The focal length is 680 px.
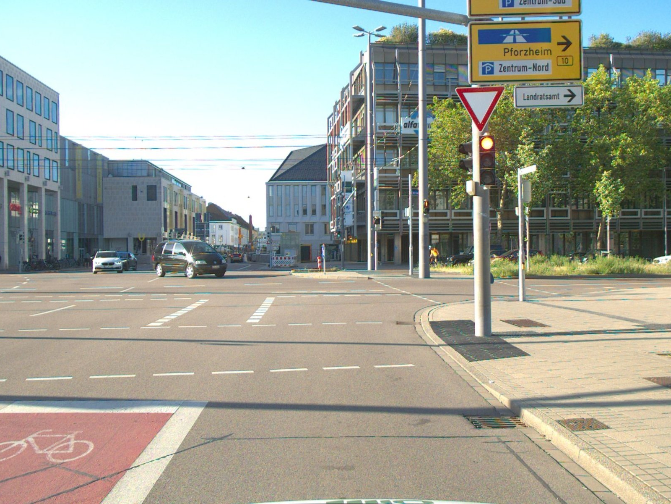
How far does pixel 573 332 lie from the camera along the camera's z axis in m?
11.7

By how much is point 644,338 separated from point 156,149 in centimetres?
3073

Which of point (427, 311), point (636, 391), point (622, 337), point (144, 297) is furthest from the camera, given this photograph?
point (144, 297)

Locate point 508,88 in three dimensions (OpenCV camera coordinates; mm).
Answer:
(2933, -2633, 11435)

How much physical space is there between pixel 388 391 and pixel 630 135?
5715cm

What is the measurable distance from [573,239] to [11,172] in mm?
62461

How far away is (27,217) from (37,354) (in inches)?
2900

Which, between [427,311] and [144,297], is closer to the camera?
[427,311]

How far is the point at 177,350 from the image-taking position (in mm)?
10037

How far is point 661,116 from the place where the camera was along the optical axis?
55309 millimetres

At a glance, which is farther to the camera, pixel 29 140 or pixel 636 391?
pixel 29 140

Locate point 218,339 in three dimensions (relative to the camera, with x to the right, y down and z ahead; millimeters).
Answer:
(-1935, 1376, 11235)

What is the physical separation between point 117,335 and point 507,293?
14034mm

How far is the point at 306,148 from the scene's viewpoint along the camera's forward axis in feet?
124

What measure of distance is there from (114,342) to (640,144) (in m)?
55.2

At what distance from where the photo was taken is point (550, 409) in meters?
6.19

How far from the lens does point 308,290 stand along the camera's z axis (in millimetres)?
23456

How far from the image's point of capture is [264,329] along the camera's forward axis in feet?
41.5

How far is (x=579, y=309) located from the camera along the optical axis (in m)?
15.7

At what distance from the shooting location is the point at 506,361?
8924 mm

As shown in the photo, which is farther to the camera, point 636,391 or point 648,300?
point 648,300

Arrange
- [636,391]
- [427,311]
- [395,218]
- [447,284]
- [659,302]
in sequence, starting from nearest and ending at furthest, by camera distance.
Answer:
[636,391]
[427,311]
[659,302]
[447,284]
[395,218]

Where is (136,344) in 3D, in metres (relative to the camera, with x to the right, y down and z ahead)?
(-3.11, 1.38, 10.60)
